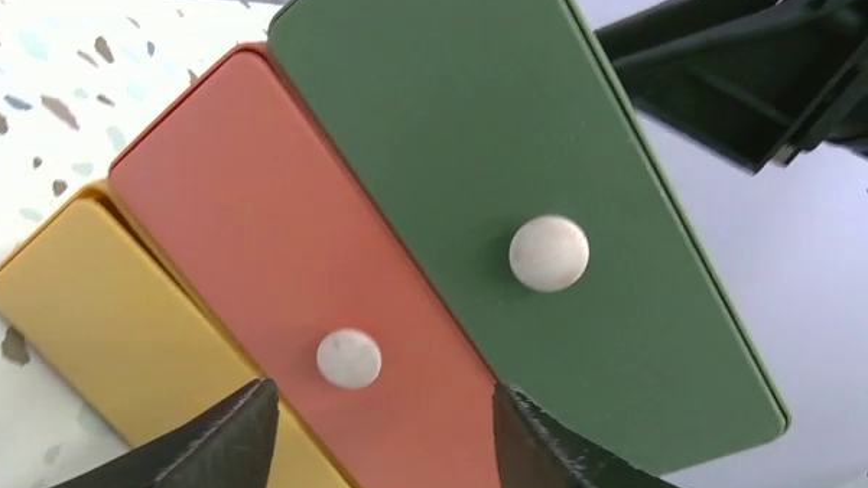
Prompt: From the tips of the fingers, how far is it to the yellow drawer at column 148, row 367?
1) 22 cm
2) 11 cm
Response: 2

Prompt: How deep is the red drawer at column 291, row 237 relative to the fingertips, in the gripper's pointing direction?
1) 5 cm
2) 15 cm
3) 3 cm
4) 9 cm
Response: 1

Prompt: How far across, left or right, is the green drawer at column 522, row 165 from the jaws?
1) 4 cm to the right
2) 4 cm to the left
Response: 1

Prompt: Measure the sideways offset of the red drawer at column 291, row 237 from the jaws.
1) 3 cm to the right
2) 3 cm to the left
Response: 2

